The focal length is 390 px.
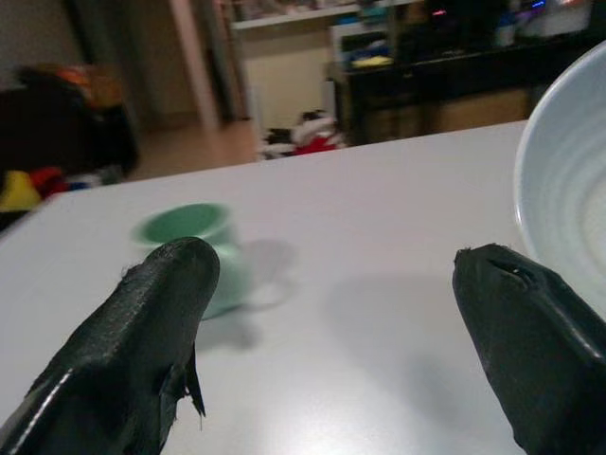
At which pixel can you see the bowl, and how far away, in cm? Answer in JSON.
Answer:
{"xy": [567, 209], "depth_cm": 18.1}

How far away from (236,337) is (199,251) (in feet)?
0.756

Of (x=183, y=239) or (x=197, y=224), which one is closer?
(x=183, y=239)

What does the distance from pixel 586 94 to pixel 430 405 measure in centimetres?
18.4

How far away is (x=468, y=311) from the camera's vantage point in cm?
9.5

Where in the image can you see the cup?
[229, 276]

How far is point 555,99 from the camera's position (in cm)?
16.9

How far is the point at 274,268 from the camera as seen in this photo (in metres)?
0.381

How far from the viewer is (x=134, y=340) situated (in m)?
0.061

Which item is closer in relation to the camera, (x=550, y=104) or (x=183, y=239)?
(x=183, y=239)

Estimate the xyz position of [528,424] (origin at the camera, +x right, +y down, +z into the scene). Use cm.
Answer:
(4.2, 3.6, 7.2)

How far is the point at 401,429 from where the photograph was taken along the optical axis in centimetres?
22.2

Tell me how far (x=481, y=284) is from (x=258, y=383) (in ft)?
0.698

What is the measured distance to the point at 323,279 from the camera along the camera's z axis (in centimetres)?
35.6

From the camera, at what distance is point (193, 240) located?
94 millimetres

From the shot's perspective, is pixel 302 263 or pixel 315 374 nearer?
pixel 315 374

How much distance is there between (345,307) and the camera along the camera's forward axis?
1.047 ft

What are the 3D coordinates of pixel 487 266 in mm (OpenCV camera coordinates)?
(40, 8, 85)
